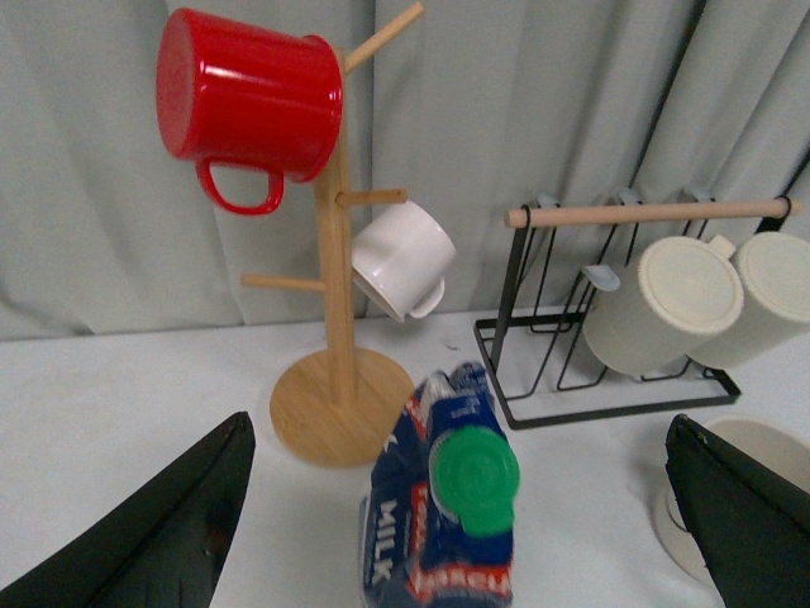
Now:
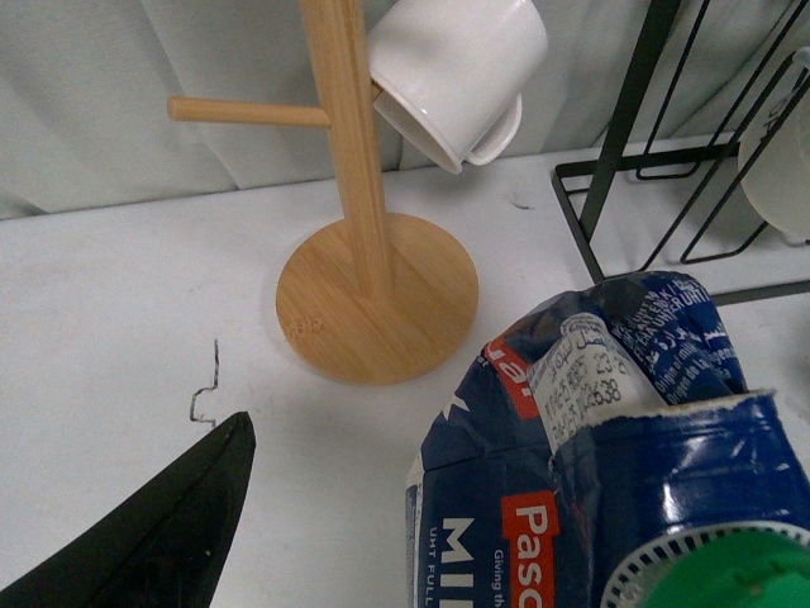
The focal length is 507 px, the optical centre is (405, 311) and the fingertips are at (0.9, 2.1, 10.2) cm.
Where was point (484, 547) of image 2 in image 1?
[401, 513]
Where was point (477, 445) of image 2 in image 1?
[401, 463]
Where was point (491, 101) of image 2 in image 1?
[422, 282]
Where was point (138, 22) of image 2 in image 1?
[207, 218]
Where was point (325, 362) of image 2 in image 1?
[304, 450]
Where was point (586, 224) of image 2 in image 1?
[493, 361]
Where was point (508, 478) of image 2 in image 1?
[415, 474]
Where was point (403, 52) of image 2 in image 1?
[371, 253]
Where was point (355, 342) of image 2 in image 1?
[326, 436]
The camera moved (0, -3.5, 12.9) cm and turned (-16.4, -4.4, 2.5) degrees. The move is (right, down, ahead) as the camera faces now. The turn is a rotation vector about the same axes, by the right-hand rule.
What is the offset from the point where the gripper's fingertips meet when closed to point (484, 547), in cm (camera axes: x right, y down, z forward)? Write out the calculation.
Same point in image 1: (401, 513)
Lens distortion: small
Corrected for the turn = (401, 513) rotated by (16.4, 4.4, -2.5) degrees = (444, 358)
Parallax in y = 358 − 547 = -189 px
Pixels from centre = 358 − 311 = 47 px
Depth = (focal length × move down − pixels from centre × move ahead) / parallax = (507 × (-3.5) − 47 × 12.9) / (-189) = (-1774.5 − 606.3) / (-189) = -2380.8 / (-189) = 12.6 cm
Right of the camera = (x − centre x) × depth / focal length = (484 − 405) × 12.6 / 507 = 2.0 cm
Down from the camera = (y − centre y) × depth / focal length = (547 − 311) × 12.6 / 507 = 5.9 cm
Offset = (right, down, depth) − fingertips = (2.0, 5.9, 12.6) − (0.9, 2.1, 10.2) = (1.1, 3.8, 2.4) cm
Between the fingers? no
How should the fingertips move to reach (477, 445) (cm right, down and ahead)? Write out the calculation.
Same point in image 1: (401, 463)
Lens distortion: small
Corrected for the turn = (401, 463) rotated by (16.4, 4.4, -2.5) degrees = (443, 313)
Parallax in y = 313 − 445 = -132 px
Pixels from centre = 313 − 311 = 2 px
Depth = (focal length × move down − pixels from centre × move ahead) / parallax = (507 × (-3.5) − 2 × 12.9) / (-132) = (-1774.5 − 25.8) / (-132) = -1800.3 / (-132) = 13.6 cm
Right of the camera = (x − centre x) × depth / focal length = (477 − 405) × 13.6 / 507 = 1.9 cm
Down from the camera = (y − centre y) × depth / focal length = (445 − 311) × 13.6 / 507 = 3.6 cm
Offset = (right, down, depth) − fingertips = (1.9, 3.6, 13.6) − (0.9, 2.1, 10.2) = (1.0, 1.5, 3.4) cm
Between the fingers? no
